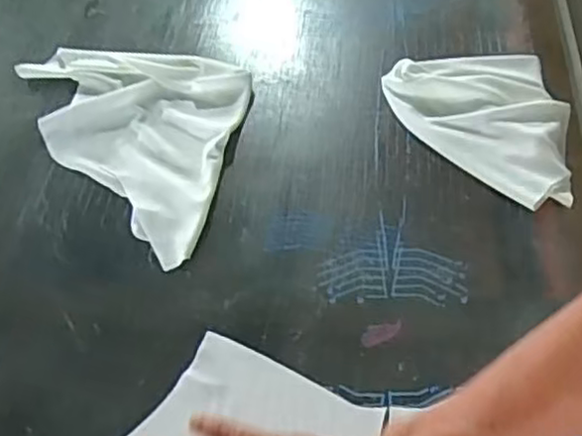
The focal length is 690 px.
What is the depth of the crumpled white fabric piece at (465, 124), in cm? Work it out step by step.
Endpoints: (390, 108), (570, 108)
Actual size ≈ 17.4 cm
Size in the image = 570 - 390 = 180 px
Distance from the camera = focal length · actual size / size in the image = 690 · 17.4 / 180 = 66.7 cm
